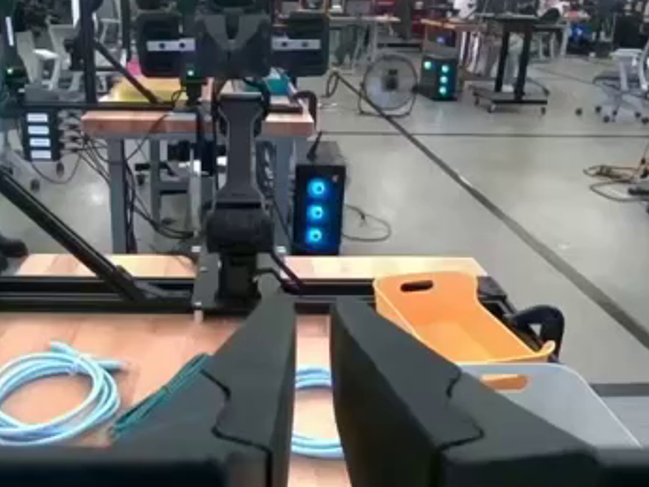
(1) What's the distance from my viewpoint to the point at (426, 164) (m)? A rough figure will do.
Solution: Roughly 4.63 m.
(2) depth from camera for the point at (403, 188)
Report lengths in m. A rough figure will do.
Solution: Roughly 4.05 m.
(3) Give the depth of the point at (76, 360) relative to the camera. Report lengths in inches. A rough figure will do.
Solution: Roughly 27 in.
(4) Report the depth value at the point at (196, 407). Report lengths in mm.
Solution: Roughly 65 mm.
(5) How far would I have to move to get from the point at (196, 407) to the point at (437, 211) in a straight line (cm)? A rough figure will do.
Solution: Roughly 372 cm.
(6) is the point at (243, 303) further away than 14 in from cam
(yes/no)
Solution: Yes.
